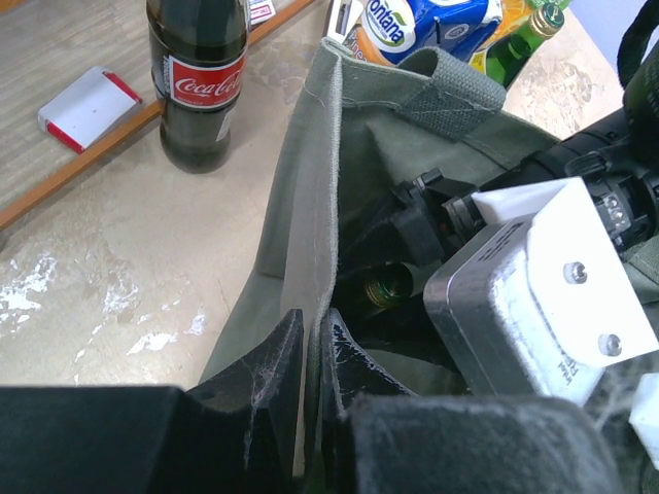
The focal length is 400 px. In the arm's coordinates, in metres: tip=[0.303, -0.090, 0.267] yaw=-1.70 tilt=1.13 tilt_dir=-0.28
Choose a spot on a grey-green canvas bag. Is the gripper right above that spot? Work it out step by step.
Grey-green canvas bag: at (372, 126)
Spot straight below the gripper: (312, 317)
Gap right in the picture ~ 0.027 m
Gap up in the picture ~ 0.088 m
Picture right, in the arm's axes = (cos(yaw), sin(yaw)) = (cos(-1.70), sin(-1.70)) = (-0.129, -0.992)
Picture up, in the arm's axes = (-sin(yaw), cos(yaw)) = (0.992, -0.129)
Move = gap right * picture right + gap up * picture up = 0.027 * (-0.129, -0.992) + 0.088 * (0.992, -0.129) = (0.084, -0.038) m
Goal = tip + move = (0.303, -0.090) + (0.084, -0.038) = (0.387, -0.128) m
Length of the move = sqrt(0.084**2 + (-0.038)**2) = 0.092 m
Lined up (within 0.02 m)? 0.092 >= 0.02, so no
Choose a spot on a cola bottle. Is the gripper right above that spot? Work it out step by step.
Cola bottle: at (198, 36)
Spot straight below the gripper: (312, 317)
Gap right in the picture ~ -0.055 m
Gap up in the picture ~ 0.166 m
Picture right, in the arm's axes = (cos(yaw), sin(yaw)) = (cos(-1.70), sin(-1.70)) = (-0.129, -0.992)
Picture up, in the arm's axes = (-sin(yaw), cos(yaw)) = (0.992, -0.129)
Move = gap right * picture right + gap up * picture up = -0.055 * (-0.129, -0.992) + 0.166 * (0.992, -0.129) = (0.172, 0.033) m
Goal = tip + move = (0.303, -0.090) + (0.172, 0.033) = (0.475, -0.057) m
Length of the move = sqrt(0.172**2 + 0.033**2) = 0.175 m
Lined up (within 0.02 m)? 0.175 >= 0.02, so no
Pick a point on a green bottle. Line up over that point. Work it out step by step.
Green bottle: at (507, 57)
Spot straight below the gripper: (312, 317)
Gap right in the picture ~ 0.224 m
Gap up in the picture ~ 0.273 m
Picture right, in the arm's axes = (cos(yaw), sin(yaw)) = (cos(-1.70), sin(-1.70)) = (-0.129, -0.992)
Picture up, in the arm's axes = (-sin(yaw), cos(yaw)) = (0.992, -0.129)
Move = gap right * picture right + gap up * picture up = 0.224 * (-0.129, -0.992) + 0.273 * (0.992, -0.129) = (0.242, -0.257) m
Goal = tip + move = (0.303, -0.090) + (0.242, -0.257) = (0.545, -0.347) m
Length of the move = sqrt(0.242**2 + (-0.257)**2) = 0.353 m
Lined up before moving (within 0.02 m)? 0.353 >= 0.02, so no
